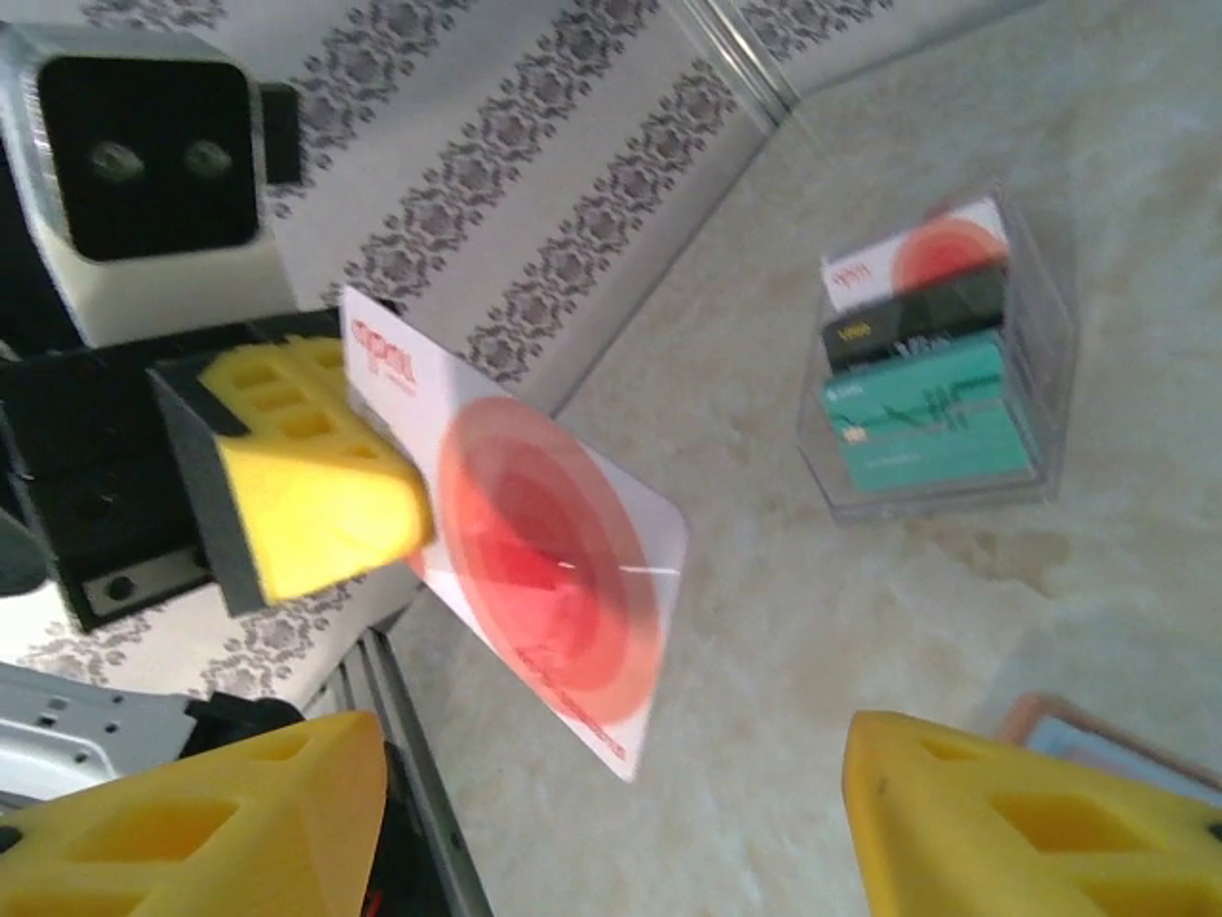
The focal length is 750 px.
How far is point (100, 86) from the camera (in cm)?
14.5
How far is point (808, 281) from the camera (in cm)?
54.9
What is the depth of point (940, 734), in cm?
8.3
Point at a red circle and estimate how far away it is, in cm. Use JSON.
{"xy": [537, 526], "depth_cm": 11.5}
